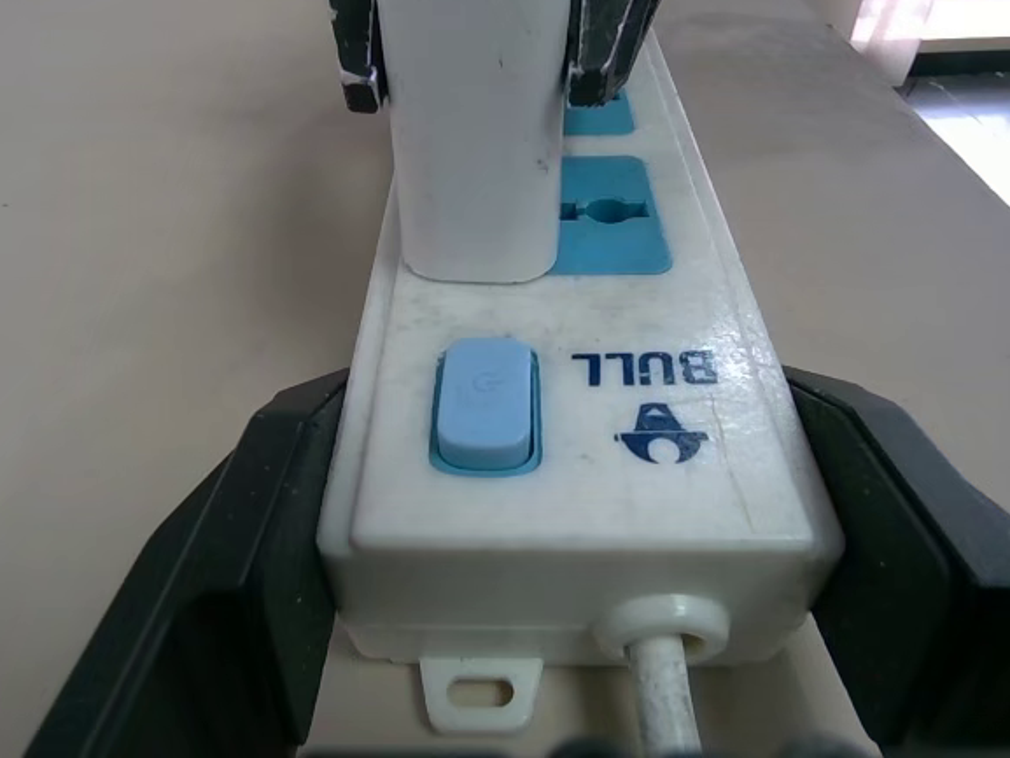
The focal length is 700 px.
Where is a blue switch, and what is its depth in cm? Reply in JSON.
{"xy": [485, 429], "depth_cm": 8.0}
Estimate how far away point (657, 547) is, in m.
0.074
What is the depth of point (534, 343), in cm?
9.4
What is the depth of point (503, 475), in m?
0.080
